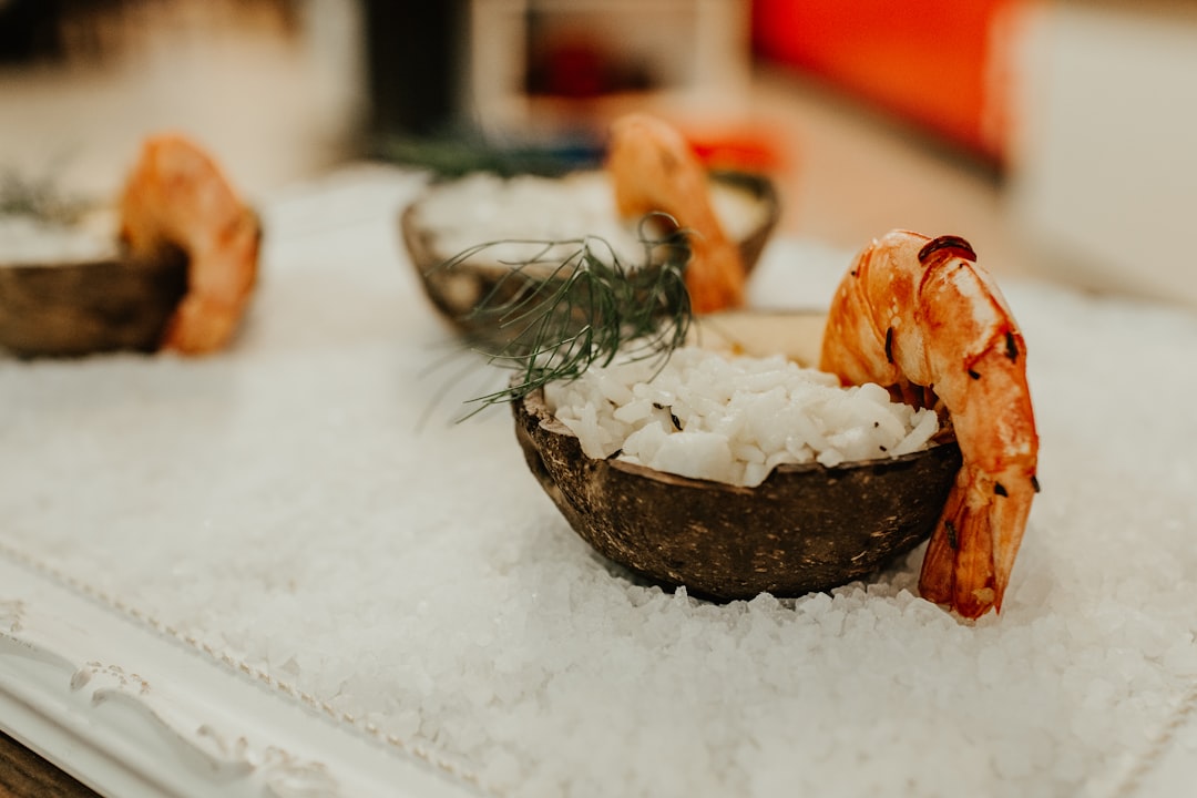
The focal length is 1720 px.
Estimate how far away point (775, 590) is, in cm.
40.6
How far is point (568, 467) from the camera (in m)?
0.402
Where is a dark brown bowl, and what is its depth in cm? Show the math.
Pixel: (738, 520)
Edges: (544, 491), (932, 527)
Apparent span = sqrt((932 - 544)^2 + (527 - 491)^2) = 390 px
Physical span ≈ 8.9 cm
Depth = focal length * physical span / apparent span = 1720 * 8.9 / 390 = 39.3 cm
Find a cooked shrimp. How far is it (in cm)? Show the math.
Pixel: (960, 371)
Edges: (899, 231), (1000, 607)
Apparent span = sqrt((1000 - 899)^2 + (607 - 231)^2) = 389 px
Physical span ≈ 8.8 cm
Depth = focal length * physical span / apparent span = 1720 * 8.8 / 389 = 38.9 cm
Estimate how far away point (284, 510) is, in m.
0.477
